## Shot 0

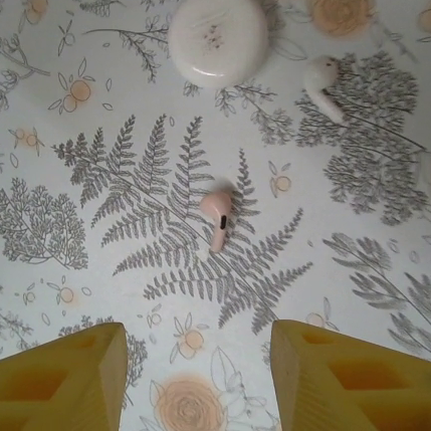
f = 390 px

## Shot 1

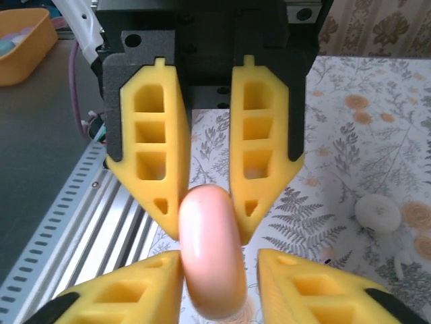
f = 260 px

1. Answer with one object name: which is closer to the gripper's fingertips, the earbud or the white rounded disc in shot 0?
the earbud
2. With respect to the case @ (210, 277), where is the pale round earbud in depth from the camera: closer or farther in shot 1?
farther
